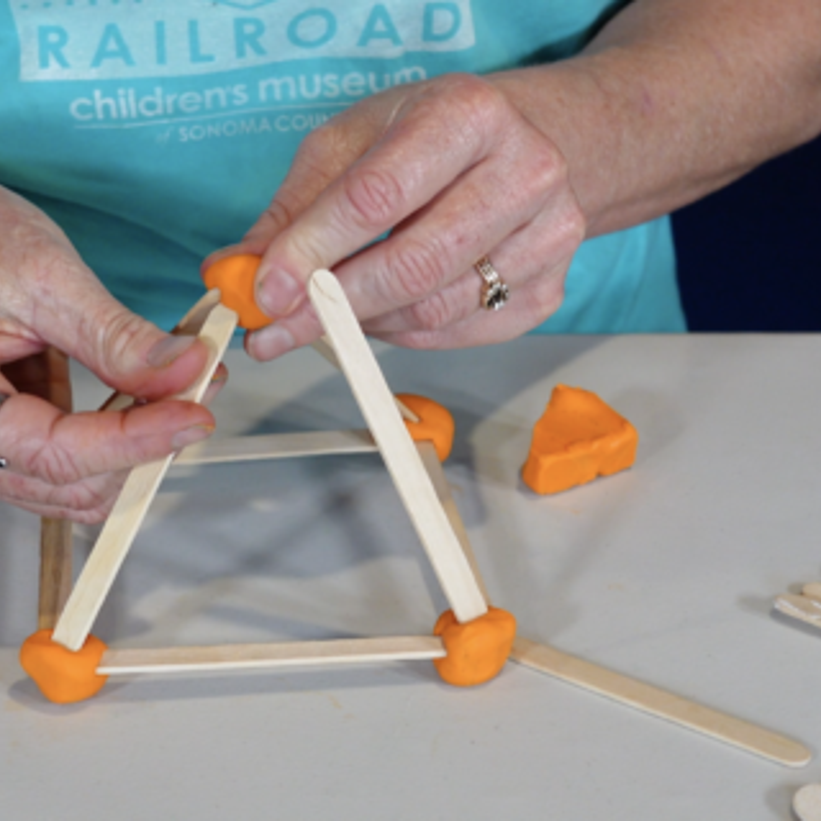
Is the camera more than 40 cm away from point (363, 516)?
Yes.
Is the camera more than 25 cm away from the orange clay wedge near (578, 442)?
Yes.
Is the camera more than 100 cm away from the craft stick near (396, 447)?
No.
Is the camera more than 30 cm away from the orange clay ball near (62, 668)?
Yes.
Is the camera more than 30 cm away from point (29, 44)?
Yes.
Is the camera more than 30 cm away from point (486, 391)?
Yes.
